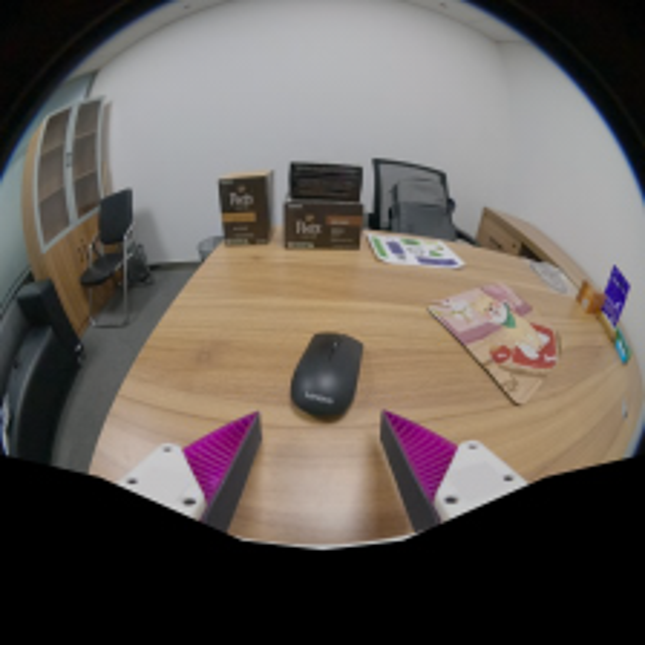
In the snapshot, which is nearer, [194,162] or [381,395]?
[381,395]

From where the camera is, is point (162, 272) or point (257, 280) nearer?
point (257, 280)

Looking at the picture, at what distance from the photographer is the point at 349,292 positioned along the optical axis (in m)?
0.372

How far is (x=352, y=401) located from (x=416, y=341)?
128 mm

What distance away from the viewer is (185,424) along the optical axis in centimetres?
19.9

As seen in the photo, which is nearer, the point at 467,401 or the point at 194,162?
the point at 467,401

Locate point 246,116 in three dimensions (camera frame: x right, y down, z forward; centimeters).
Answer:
(-48.6, -129.9, 112.9)

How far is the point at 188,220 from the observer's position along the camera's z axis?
158.3cm

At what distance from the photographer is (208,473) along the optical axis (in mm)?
85

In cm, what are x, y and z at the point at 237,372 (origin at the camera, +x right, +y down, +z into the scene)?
(-9.0, 5.5, 25.2)

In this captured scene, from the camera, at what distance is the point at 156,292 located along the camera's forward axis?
1594 millimetres

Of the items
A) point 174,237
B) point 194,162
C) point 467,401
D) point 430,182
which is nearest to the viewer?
point 467,401

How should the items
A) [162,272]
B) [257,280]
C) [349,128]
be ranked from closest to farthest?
[257,280], [349,128], [162,272]

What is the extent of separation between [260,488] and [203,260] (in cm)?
172.6

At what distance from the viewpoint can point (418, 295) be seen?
1.232 ft

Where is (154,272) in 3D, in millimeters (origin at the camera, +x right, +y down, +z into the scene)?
(-1475, -430, 1809)

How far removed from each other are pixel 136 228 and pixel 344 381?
2251mm

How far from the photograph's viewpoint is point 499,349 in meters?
0.286

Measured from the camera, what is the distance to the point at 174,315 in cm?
31.5

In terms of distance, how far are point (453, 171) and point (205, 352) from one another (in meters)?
1.797

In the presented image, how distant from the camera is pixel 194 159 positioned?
129.3 centimetres

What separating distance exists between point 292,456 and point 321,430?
36 millimetres

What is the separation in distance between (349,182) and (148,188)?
74.03 inches
